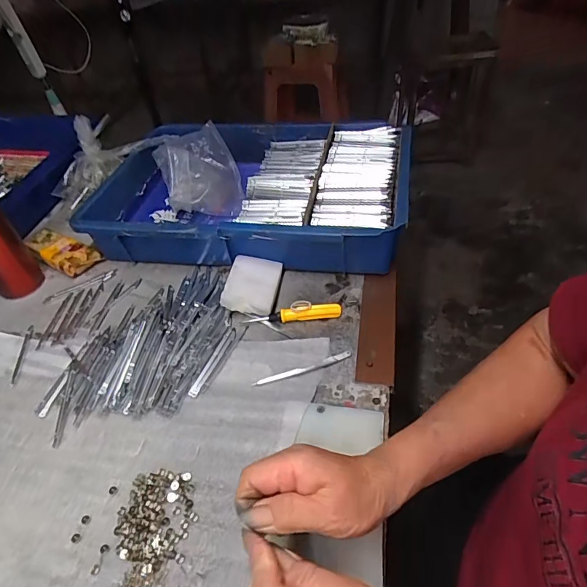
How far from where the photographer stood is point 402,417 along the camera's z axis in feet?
3.582

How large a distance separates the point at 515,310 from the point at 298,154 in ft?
2.899

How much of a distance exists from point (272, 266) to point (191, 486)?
0.867 feet

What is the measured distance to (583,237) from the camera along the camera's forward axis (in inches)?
52.02

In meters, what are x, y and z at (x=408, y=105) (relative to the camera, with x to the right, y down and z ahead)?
(0.496, -0.807, 1.823)

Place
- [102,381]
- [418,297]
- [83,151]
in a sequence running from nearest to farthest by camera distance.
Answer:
[102,381]
[83,151]
[418,297]

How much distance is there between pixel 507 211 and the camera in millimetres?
1528

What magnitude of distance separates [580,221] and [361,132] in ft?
3.488

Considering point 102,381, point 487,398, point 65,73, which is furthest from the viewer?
point 65,73

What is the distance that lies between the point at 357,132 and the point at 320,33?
1.000m

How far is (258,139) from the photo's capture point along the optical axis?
2.277ft

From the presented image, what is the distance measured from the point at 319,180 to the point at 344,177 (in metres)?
0.034

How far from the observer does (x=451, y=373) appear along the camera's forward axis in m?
1.140

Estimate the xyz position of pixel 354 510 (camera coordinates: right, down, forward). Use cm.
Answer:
(3.7, 13.4, 26.1)

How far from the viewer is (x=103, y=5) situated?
4.659 ft

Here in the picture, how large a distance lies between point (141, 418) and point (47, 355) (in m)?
0.160

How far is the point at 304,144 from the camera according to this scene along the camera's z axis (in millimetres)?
663

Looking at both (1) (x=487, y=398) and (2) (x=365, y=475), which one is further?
(1) (x=487, y=398)

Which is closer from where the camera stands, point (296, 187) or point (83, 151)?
point (296, 187)

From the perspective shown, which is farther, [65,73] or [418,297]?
[65,73]

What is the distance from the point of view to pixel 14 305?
548 mm

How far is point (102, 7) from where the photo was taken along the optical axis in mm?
1432

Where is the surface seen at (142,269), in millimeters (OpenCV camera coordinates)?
(-206, -33, 577)
